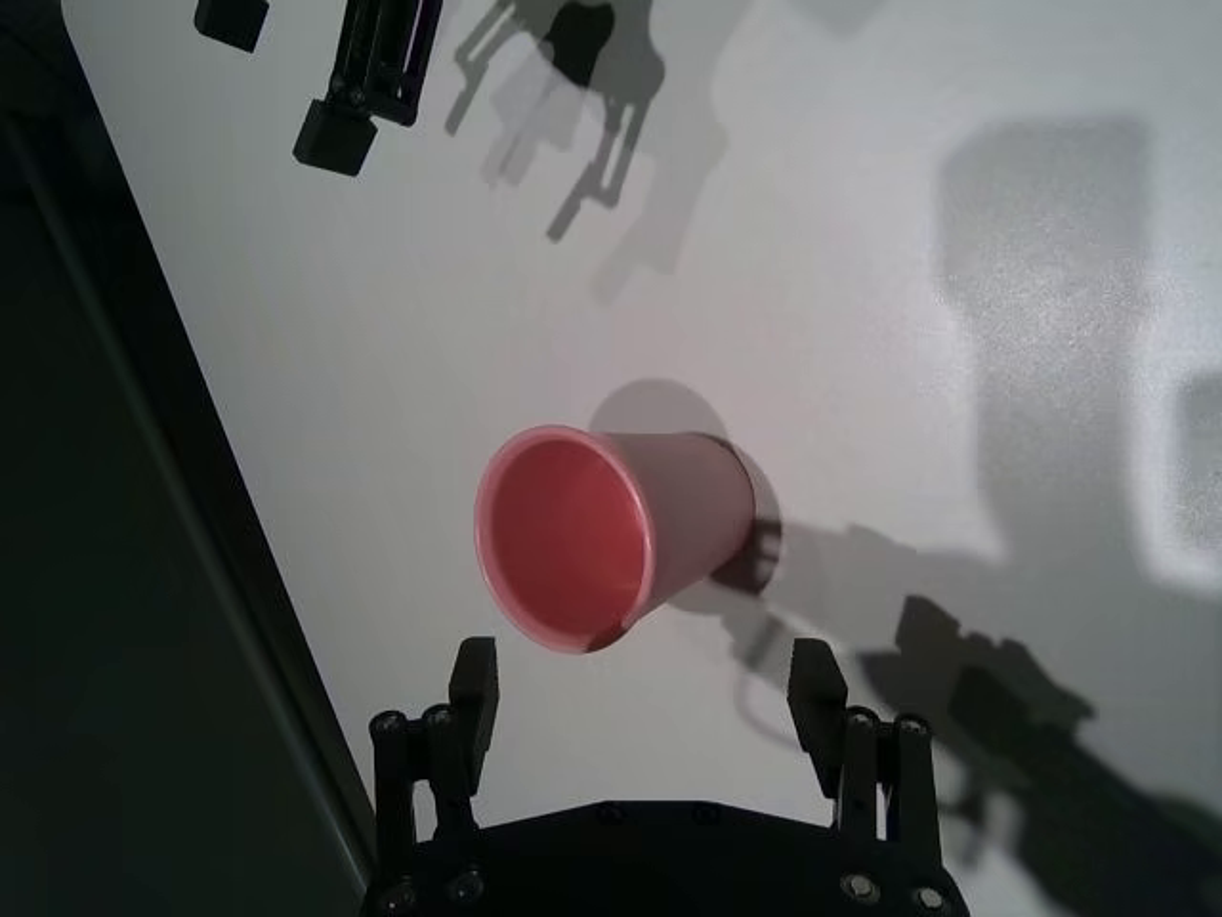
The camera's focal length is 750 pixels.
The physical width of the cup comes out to 6.1 cm.
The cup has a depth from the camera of 27.6 cm.
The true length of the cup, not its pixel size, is 9.1 cm.
